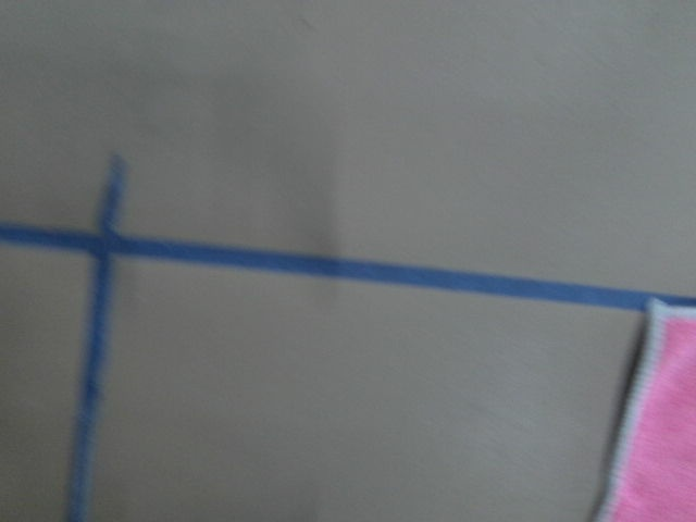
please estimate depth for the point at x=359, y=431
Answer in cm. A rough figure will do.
Close to 25 cm.
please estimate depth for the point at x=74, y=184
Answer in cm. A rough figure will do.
Close to 23 cm.
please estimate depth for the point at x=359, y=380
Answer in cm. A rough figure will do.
Close to 25 cm.
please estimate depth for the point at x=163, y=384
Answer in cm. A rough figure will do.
Close to 24 cm.
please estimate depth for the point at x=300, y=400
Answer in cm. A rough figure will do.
Close to 24 cm.
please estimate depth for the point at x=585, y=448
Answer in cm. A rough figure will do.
Close to 26 cm.
